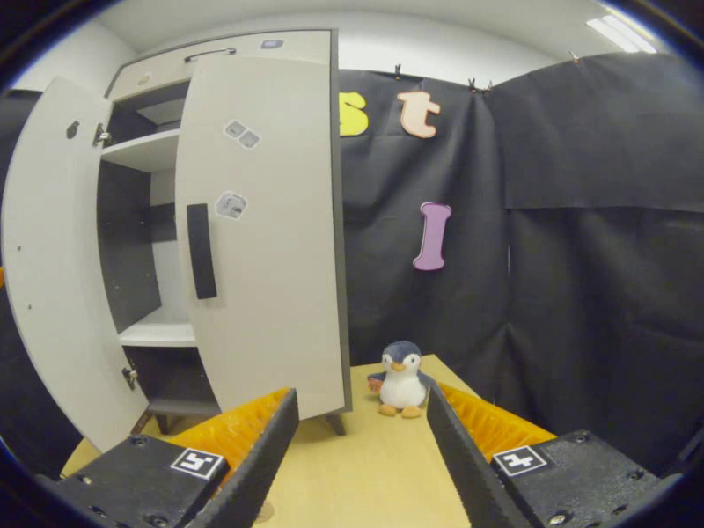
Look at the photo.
How far away from the viewer does point <315, 213> sit, in inches? 18.3
what depth is point <218, 281> at
I need it in inches. 16.3
What's the z-distance of point <291, 326> from the camera, in inches? 18.9
Depth estimate for point <347, 165>, please. I need it in inches. 39.5
Tell me the distance from the viewpoint to point <159, 222>. I need it in inches. 25.2
What's the depth to point <419, 125>, in inches? 40.5
